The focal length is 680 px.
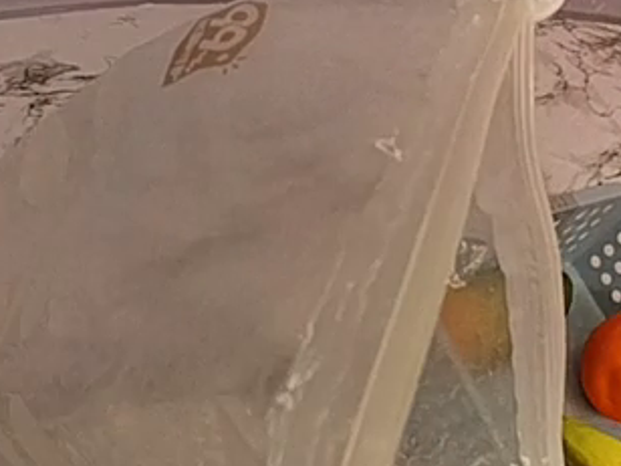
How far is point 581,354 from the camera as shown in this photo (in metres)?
0.417

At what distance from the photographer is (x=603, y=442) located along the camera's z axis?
345 millimetres

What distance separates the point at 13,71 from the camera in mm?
442

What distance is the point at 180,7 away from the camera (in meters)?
0.523

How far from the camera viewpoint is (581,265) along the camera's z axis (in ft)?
1.560
